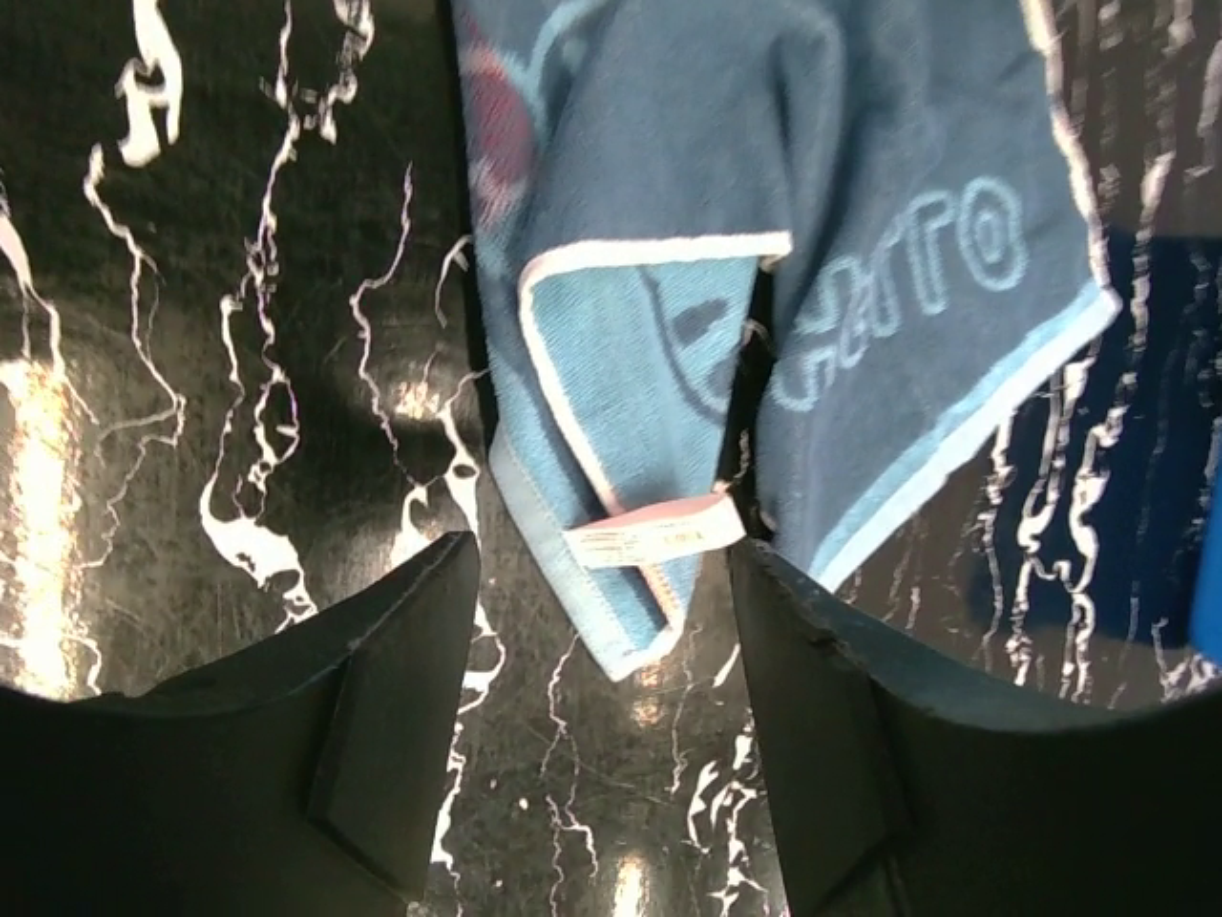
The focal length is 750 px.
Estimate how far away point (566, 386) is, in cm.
22.9
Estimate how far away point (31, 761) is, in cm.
4.1
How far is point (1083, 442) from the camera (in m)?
0.37
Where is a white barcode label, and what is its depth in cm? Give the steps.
Location: (673, 530)
Endpoints: (573, 553), (737, 515)
Apparent size = √((737 - 573)² + (553 - 515)²) = 168 px
Actual size ≈ 5.5 cm
Distance from the camera = focal length · actual size / apparent size = 750 · 5.5 / 168 = 24.6 cm
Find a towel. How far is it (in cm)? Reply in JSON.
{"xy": [867, 151], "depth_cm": 24.6}
